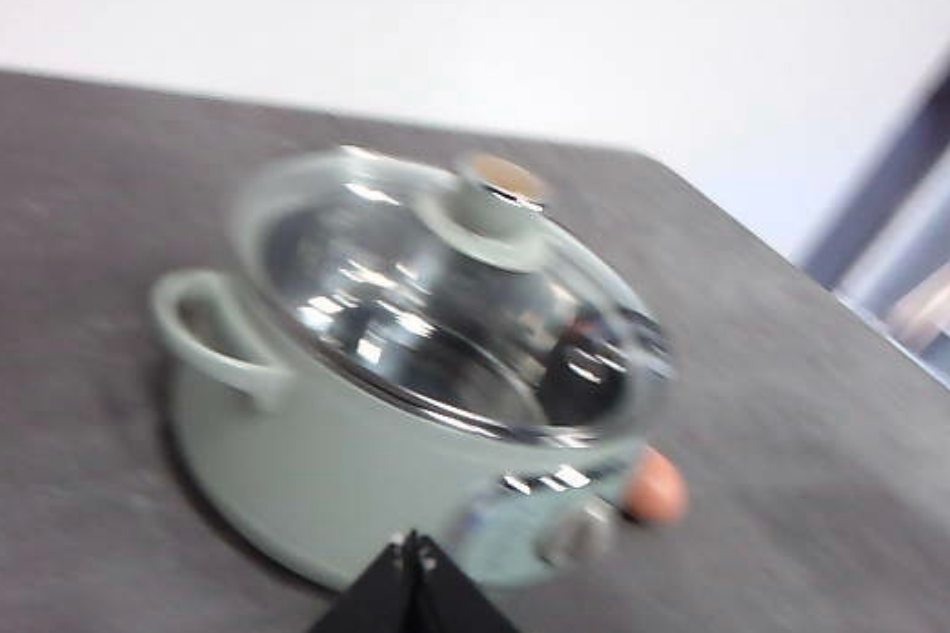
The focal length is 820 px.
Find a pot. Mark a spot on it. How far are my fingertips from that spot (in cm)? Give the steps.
Where the fingertips would meet: at (411, 563), depth ≈ 13.3 cm
Pot: at (454, 433), depth ≈ 32.8 cm
Forward = object depth − fingertip depth = 32.8 − 13.3 = 19.5 cm
Right of the fingertips ≈ 1.7 cm
Down from the fingertips ≈ -1.2 cm
Straight-line distance = √(forward² + right² + down²) = √(19.5² + 1.7² + (-1.2)²) = 19.6 cm
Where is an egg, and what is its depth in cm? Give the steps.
Pixel: (656, 497)
Edges: (647, 520), (671, 465)
Apparent span = √((671 − 647)² + (520 − 465)²) = 60 px
Physical span ≈ 4.0 cm
Depth = focal length × physical span / apparent span = 820 × 4.0 / 60 = 54.7 cm
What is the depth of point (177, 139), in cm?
71.9
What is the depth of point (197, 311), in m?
0.378
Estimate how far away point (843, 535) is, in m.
0.613
